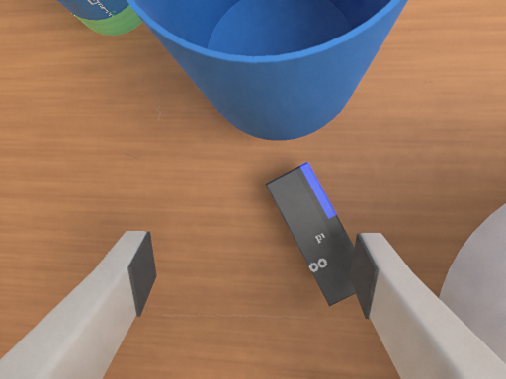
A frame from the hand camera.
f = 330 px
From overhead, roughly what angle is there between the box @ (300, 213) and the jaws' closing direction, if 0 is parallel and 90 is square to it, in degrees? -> 62 degrees
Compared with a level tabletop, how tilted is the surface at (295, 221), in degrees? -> 0 degrees
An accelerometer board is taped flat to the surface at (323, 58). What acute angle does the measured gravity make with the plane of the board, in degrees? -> 0 degrees
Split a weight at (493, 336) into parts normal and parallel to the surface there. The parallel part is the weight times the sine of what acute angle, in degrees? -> 89 degrees
